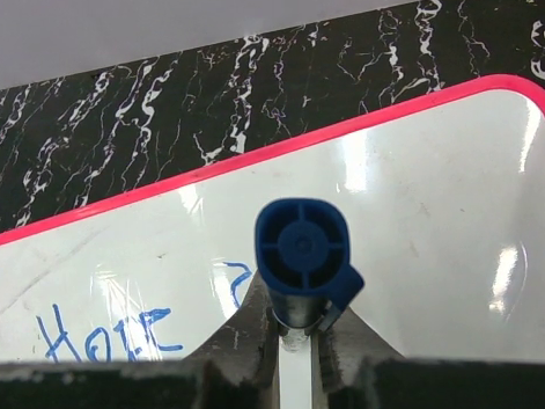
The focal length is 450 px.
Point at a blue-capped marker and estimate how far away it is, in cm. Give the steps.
Location: (303, 249)
Edge pixels: (262, 276), (350, 250)
Apparent size = √((350 - 262)² + (276 - 250)²) = 92 px
Physical size ≈ 1.2 cm
Distance from the camera = focal length · physical size / apparent size = 450 · 1.2 / 92 = 5.9 cm
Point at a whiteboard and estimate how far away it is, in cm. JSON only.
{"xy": [453, 183], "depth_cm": 19.5}
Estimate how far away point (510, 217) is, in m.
0.190
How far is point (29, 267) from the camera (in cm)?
24.5
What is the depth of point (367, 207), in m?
0.204
